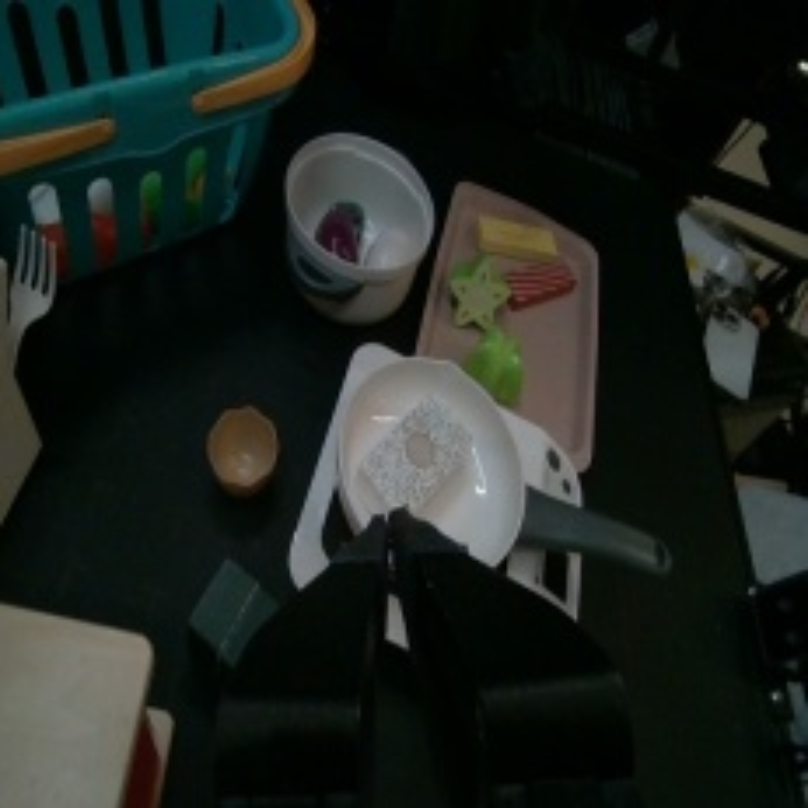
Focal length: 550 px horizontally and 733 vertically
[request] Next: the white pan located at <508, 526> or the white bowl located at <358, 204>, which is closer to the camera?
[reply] the white pan
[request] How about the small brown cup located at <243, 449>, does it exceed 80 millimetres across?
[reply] nope
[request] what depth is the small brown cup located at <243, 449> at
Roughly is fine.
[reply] 361 millimetres
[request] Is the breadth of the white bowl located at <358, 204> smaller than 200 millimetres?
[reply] yep
